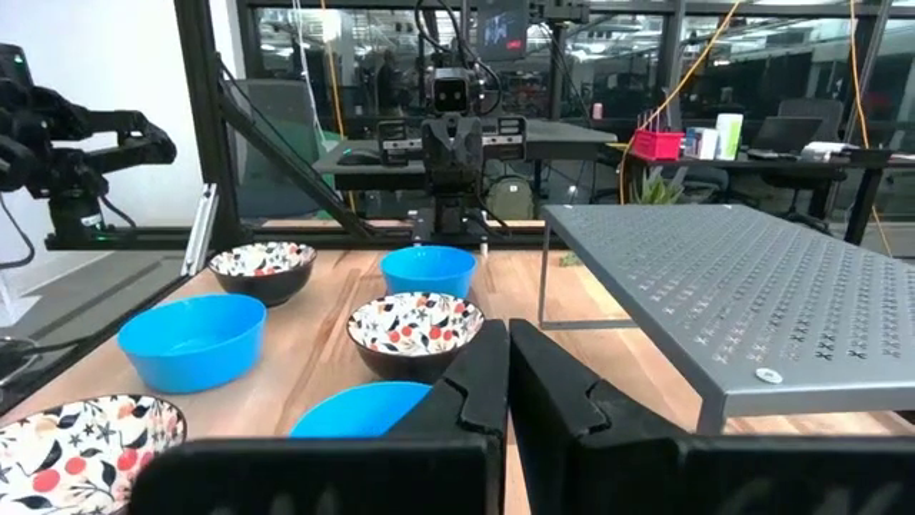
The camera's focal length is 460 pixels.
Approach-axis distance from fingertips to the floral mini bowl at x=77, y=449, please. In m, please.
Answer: 0.129 metres
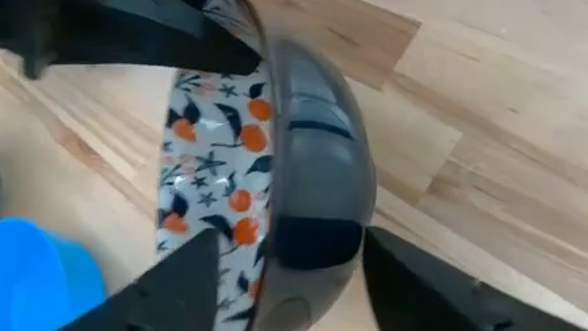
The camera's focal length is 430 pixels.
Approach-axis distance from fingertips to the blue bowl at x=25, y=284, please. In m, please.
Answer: 0.174 metres
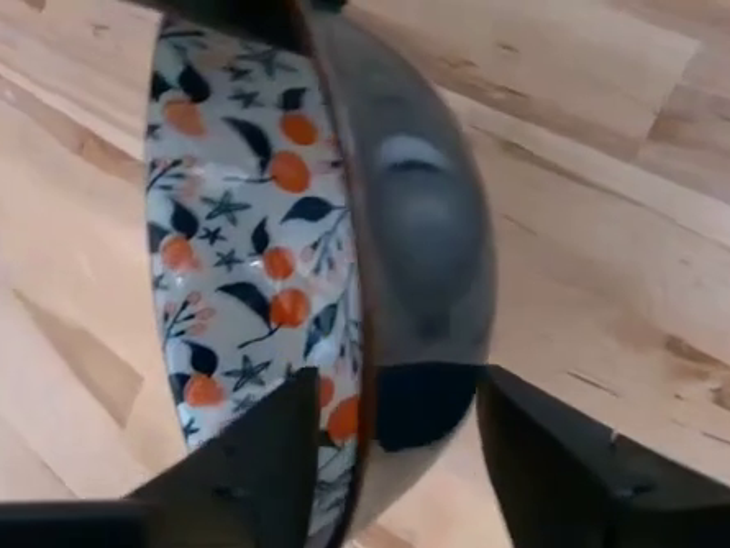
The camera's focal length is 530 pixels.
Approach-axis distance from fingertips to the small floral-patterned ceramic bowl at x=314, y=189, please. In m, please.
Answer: 0.063 metres
